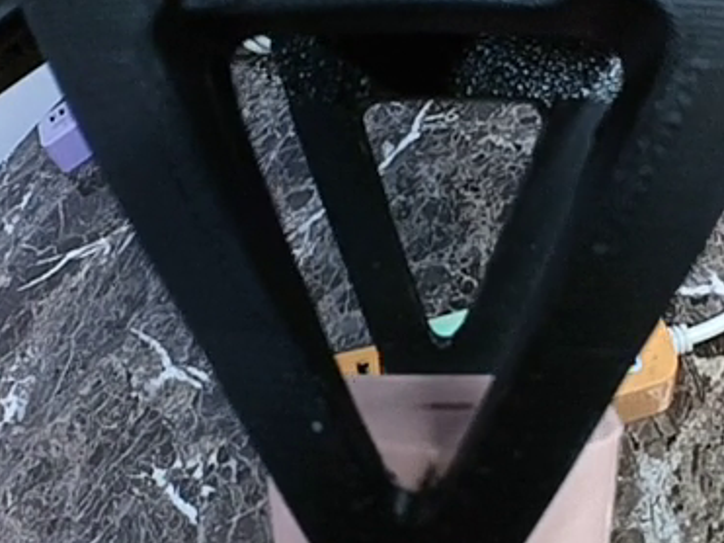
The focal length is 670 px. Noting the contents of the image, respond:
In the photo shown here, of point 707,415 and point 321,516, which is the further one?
point 707,415

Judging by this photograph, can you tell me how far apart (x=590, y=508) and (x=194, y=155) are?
0.055 meters

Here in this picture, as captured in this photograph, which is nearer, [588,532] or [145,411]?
[588,532]

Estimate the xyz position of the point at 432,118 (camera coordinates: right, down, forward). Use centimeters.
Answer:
(4.2, -9.2, 39.6)

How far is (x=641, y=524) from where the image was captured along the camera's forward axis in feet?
0.751

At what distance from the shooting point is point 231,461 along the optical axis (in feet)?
0.998

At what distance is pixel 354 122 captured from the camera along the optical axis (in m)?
0.124

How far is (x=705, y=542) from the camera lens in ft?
0.706

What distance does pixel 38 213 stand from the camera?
476mm

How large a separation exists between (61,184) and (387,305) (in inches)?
17.41

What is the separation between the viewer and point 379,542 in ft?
0.205

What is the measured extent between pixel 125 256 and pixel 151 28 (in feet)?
1.292

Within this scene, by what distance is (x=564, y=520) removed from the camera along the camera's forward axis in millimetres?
67

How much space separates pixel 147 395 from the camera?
1.124 ft

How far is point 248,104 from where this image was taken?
18.32 inches

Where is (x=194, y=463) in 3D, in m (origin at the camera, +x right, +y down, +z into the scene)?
(-0.082, 0.093, 0.310)

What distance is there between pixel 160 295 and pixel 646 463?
27.6cm

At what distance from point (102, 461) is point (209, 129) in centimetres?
32.5

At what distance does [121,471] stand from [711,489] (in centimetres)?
27.3

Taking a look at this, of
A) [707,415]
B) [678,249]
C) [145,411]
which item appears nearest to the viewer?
[678,249]

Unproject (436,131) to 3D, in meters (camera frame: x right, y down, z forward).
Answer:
(0.043, -0.082, 0.388)

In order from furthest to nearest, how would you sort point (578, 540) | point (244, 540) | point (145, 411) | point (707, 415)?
point (145, 411), point (244, 540), point (707, 415), point (578, 540)
